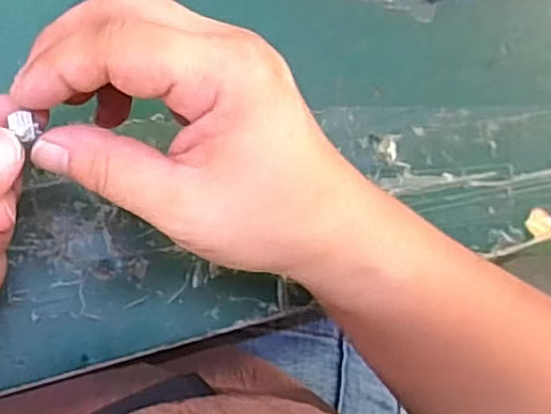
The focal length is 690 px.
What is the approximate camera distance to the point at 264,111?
20.4 cm

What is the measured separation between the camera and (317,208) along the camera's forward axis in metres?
0.218

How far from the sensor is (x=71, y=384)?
0.293 metres

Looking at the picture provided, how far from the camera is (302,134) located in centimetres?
21.2

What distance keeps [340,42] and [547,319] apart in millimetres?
148

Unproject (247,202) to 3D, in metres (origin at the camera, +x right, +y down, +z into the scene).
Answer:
(-0.009, -0.001, 0.210)

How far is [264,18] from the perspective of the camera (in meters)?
0.320

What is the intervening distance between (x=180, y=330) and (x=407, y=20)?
0.179m

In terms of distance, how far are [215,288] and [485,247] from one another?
0.422 feet

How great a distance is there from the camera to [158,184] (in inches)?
8.32

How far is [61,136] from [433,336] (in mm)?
144

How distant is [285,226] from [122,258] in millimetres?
99

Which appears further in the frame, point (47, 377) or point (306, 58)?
point (306, 58)

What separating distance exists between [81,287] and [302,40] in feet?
0.494

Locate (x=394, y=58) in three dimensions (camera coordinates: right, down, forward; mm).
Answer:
(54, -69, 337)

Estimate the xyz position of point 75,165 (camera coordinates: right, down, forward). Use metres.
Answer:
(-0.064, -0.013, 0.215)

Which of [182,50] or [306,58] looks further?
[306,58]

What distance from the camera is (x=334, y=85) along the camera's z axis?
328mm

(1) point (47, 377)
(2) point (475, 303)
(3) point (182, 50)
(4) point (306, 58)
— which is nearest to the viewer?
(3) point (182, 50)

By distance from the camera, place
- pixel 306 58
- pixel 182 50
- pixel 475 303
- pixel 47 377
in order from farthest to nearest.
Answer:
1. pixel 306 58
2. pixel 47 377
3. pixel 475 303
4. pixel 182 50

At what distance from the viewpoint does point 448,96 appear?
0.342 meters

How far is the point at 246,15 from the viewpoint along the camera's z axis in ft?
1.041
